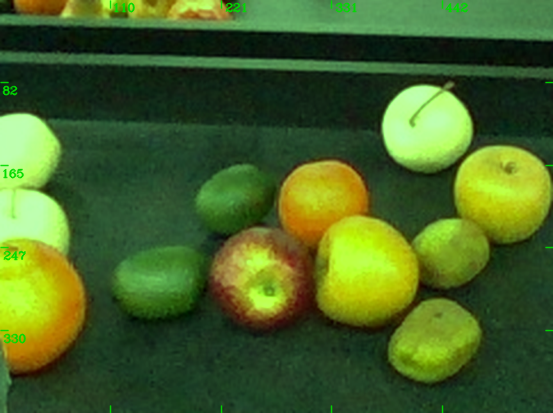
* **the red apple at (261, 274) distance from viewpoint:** 69 centimeters
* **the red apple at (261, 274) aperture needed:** 8 centimeters
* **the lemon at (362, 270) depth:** 69 centimeters
